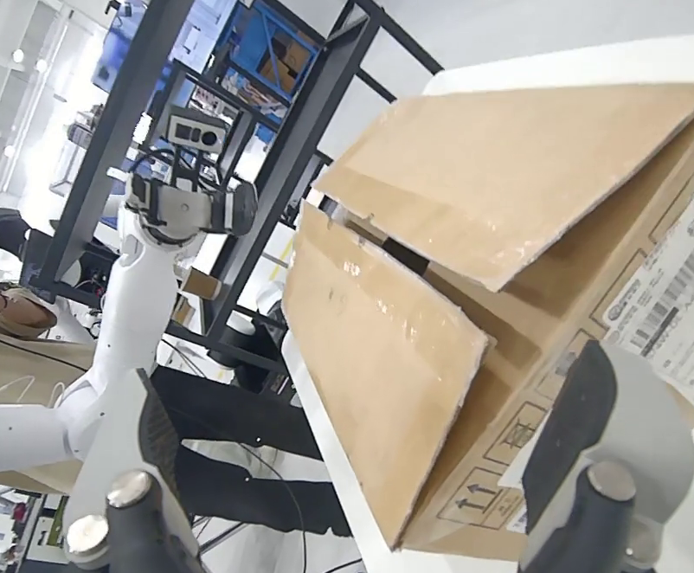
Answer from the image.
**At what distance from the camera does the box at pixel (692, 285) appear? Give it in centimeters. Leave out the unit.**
18.5

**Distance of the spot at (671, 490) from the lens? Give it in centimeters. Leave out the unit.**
6.8

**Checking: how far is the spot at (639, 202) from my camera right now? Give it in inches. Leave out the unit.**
6.5

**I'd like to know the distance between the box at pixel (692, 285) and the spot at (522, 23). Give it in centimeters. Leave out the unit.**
207.0

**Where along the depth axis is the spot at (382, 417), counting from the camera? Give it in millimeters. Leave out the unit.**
227

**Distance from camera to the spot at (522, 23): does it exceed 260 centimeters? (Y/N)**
N

